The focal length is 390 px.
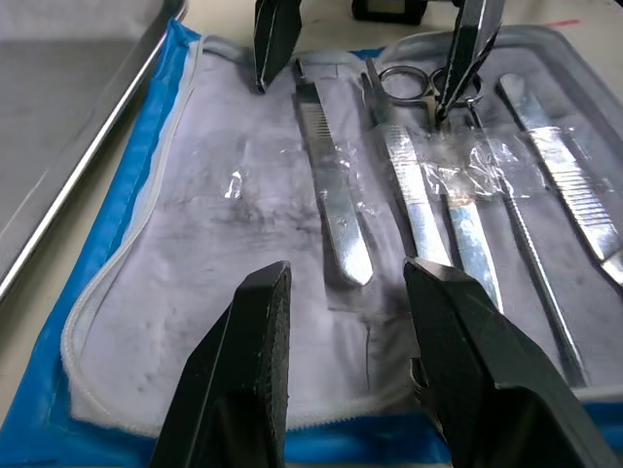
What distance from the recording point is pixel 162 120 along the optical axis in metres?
0.144

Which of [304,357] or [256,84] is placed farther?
[256,84]

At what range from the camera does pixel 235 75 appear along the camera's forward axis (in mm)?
168

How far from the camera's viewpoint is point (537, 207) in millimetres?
119

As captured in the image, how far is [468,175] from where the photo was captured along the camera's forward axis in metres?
0.129

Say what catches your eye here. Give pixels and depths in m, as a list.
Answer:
- instruments (409, 185): 0.127 m

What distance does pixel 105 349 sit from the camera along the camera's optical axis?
93 mm

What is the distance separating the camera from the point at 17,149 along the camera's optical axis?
168 mm

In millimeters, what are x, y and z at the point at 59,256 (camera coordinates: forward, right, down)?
(125, -84, 8)

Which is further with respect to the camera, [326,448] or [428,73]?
[428,73]

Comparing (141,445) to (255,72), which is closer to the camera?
(141,445)

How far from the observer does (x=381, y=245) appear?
4.47 inches

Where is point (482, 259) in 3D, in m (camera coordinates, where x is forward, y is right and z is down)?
(0.108, 0.048, 0.008)

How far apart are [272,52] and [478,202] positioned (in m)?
0.101

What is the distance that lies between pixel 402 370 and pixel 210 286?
0.056 metres

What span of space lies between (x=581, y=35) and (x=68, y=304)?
23.3 centimetres

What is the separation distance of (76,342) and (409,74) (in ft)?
0.511

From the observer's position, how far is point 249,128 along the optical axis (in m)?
0.147
